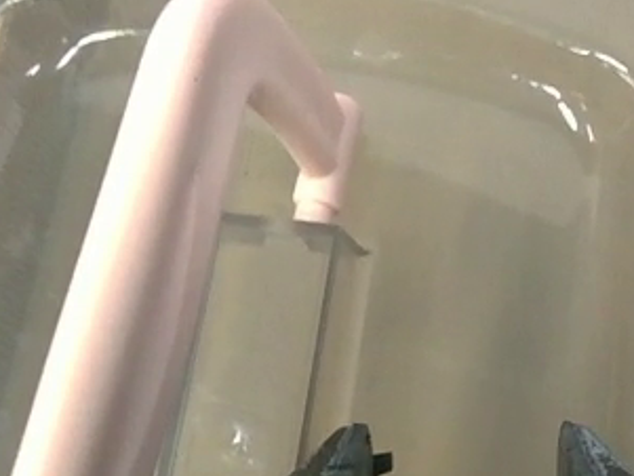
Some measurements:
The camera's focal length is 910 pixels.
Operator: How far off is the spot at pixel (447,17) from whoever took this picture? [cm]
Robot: 19cm
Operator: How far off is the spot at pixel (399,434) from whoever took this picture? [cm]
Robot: 17cm
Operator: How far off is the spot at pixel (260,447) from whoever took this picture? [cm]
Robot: 17cm
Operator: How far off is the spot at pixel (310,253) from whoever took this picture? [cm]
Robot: 18cm
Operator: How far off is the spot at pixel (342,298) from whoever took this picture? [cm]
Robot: 18cm
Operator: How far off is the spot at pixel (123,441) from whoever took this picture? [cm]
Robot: 10cm
